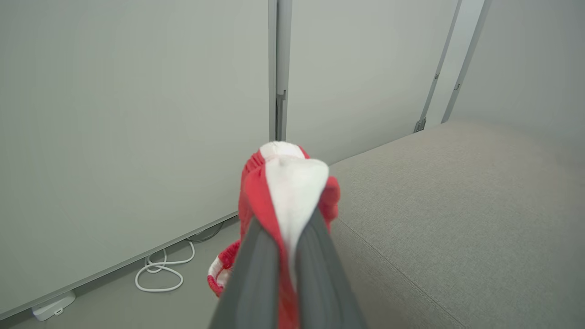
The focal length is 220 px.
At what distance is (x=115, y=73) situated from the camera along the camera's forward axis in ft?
1.481

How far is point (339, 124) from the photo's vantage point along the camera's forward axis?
0.970 metres

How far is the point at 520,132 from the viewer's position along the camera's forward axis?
2.832ft

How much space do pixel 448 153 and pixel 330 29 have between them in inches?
20.92

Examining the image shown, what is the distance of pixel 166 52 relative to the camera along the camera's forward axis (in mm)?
492

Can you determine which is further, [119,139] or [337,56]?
[337,56]

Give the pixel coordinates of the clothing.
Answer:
(293, 183)

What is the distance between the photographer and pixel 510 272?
0.333 m

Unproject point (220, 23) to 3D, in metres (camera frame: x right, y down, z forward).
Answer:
(-0.175, -0.327, 0.534)

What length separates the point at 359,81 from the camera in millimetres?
914

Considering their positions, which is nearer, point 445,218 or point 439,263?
point 439,263

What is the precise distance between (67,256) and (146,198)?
235 millimetres

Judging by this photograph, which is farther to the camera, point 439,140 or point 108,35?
point 439,140

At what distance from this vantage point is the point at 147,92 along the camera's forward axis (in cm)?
50.2

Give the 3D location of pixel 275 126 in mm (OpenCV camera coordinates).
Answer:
(-60, -109, 775)

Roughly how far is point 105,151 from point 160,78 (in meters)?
0.209

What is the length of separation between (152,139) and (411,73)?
1162 mm

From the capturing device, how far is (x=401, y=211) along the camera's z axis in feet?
1.466
